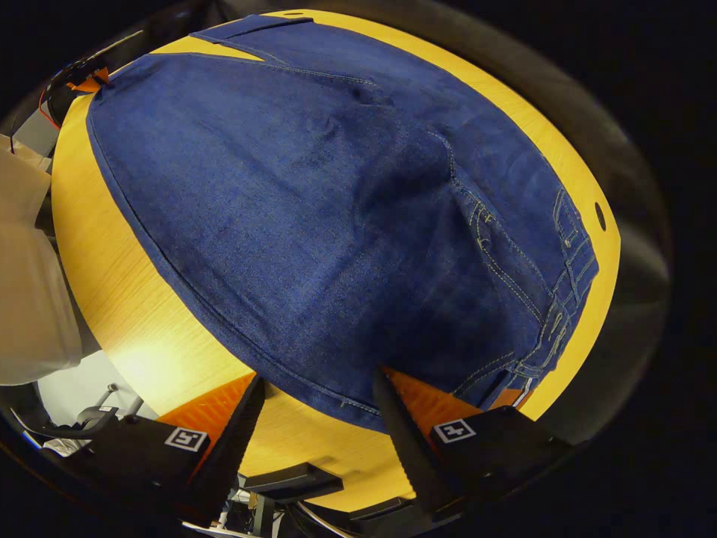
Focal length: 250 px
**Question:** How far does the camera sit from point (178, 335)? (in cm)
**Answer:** I'd say 11.0 cm.

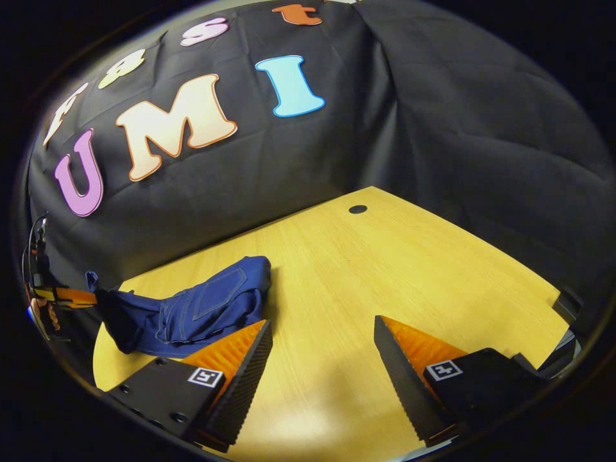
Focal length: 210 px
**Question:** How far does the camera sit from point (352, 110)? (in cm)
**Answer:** I'd say 60.4 cm.

